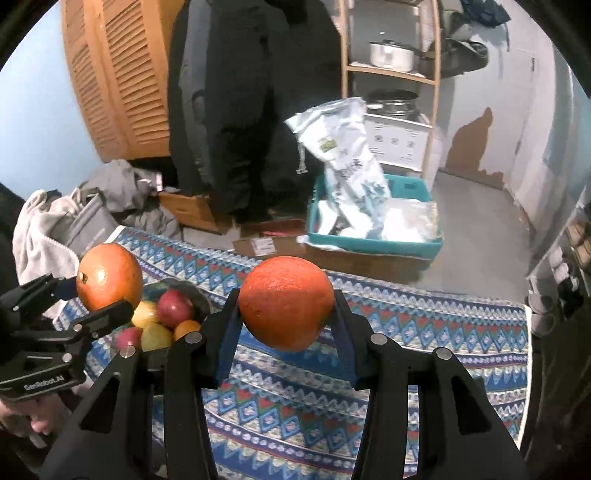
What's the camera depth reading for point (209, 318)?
9cm
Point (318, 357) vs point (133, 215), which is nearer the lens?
point (318, 357)
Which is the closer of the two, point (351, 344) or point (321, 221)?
point (351, 344)
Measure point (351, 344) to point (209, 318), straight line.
6cm
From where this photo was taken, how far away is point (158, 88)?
55cm
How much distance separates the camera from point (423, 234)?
50cm
